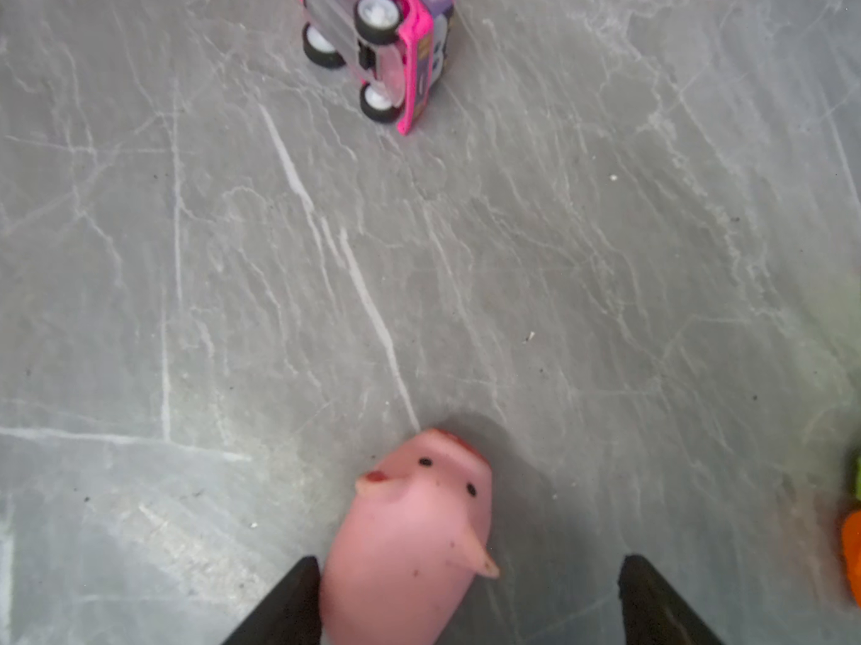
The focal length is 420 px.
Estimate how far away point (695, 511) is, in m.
0.117
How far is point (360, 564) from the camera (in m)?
0.085
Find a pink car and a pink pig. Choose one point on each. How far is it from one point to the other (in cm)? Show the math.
Pink car: pixel (379, 16), depth ≈ 9.6 cm
Pink pig: pixel (408, 556), depth ≈ 8.5 cm
Difference across the image ≈ 11.0 cm
Depth difference = 9.6 - 8.5 = 1.1 cm
Straight-line distance = √(difference across the image² + depth difference²) = √(11.0² + 1.1²) = 11.1 cm
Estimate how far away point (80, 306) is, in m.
0.108
